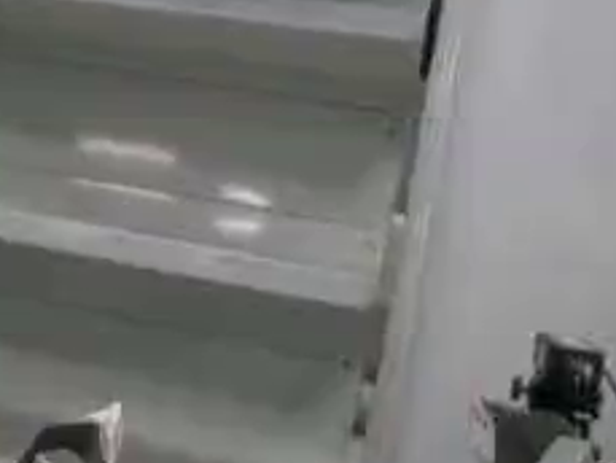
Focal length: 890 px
Prompt: How far from the camera would you say the spot at pixel <33, 144> is (m)? Roughly is fine. Return JSON.
Response: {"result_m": 1.6}

Prompt: Based on this photo, what's the distance between the spot at pixel <566, 375> and the spot at pixel <493, 289> (m)? Roughly is fine. Return JSON.
Response: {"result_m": 0.5}

Prompt: Which one is less deep in the scene, the spot at pixel <566, 375> or the spot at pixel <469, 144>? Return JSON.
Response: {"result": "spot at pixel <566, 375>"}

Prompt: the depth at the spot at pixel <453, 378> (m)? Roughly is fine. Return JSON.
Response: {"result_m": 1.6}

Prompt: Quick check: how far is the spot at pixel <469, 144> from the spot at pixel <52, 383> (m)? Roughly is fine. Return JSON.
Response: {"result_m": 0.9}

Prompt: distance the spot at pixel <453, 378> and the spot at pixel <33, 144>
Give it in m. Roughly is fine. Return JSON.
Response: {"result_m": 0.9}

